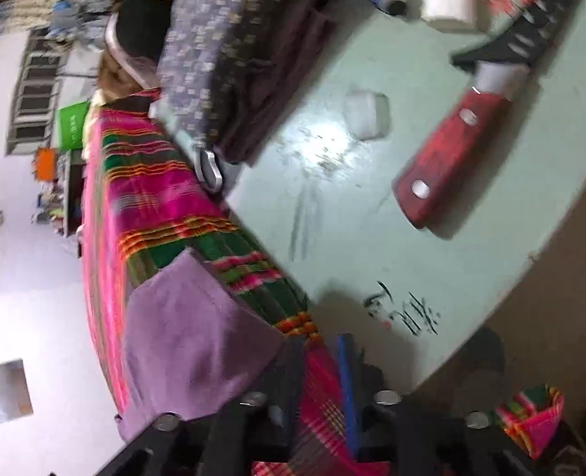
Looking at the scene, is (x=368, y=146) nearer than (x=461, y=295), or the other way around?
(x=461, y=295)

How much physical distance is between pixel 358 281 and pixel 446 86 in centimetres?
12.4

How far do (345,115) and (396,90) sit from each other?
0.119 ft

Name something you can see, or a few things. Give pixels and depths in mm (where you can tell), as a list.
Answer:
- purple cloth (192, 344)
- red-handled knife (460, 146): 106 mm

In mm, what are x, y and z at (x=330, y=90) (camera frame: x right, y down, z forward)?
(22, -97, 172)

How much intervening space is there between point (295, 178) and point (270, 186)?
2.6cm

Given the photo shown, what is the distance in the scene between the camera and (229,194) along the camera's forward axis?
0.833ft

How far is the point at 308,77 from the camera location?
18.4 cm

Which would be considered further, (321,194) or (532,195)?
(321,194)

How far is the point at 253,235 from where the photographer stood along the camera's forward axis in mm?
235

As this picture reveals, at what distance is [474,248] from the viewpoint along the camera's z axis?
0.397 ft

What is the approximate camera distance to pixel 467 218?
122 millimetres

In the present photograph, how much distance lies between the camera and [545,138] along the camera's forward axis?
89mm

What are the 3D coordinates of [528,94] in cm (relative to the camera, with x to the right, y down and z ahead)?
(10.8, -7.2, 9.1)

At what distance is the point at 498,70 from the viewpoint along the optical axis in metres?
0.087

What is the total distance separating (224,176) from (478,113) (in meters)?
0.215

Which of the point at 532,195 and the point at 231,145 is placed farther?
the point at 231,145

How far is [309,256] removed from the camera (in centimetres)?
19.5
